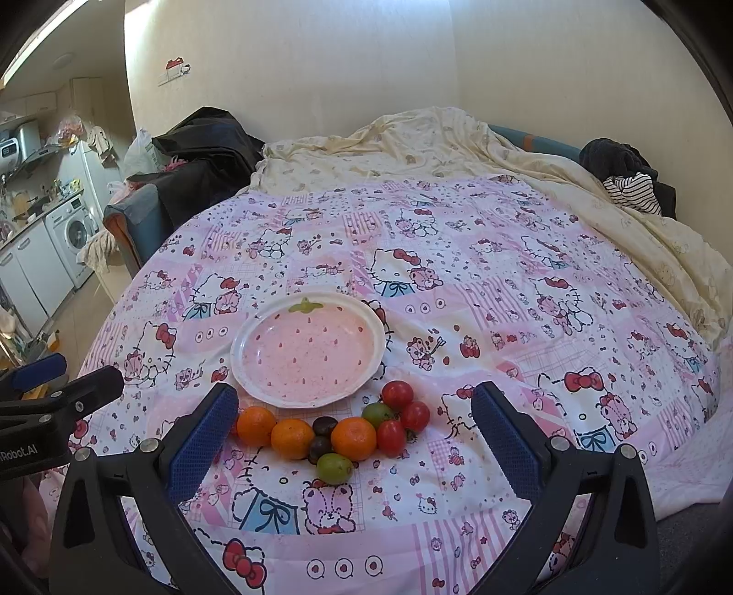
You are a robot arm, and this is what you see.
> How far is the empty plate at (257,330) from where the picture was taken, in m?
0.386 metres, roughly.
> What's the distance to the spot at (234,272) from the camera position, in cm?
51.4 centimetres or so.
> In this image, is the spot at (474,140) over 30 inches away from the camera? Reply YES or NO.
YES
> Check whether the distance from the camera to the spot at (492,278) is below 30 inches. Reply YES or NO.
YES
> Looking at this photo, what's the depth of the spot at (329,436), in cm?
Close to 25.4 centimetres.
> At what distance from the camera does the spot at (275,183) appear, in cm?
It's about 100.3 centimetres away.
